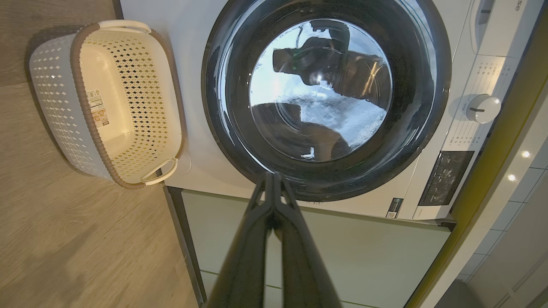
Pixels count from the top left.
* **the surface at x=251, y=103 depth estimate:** 487 mm
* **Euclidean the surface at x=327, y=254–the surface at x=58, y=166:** 687 mm
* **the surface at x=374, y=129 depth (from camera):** 449 mm
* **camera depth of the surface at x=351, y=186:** 477 mm
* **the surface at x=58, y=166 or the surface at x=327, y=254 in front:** the surface at x=58, y=166
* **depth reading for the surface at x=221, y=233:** 702 mm
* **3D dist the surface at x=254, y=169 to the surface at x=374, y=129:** 284 mm
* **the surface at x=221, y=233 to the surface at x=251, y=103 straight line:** 462 mm
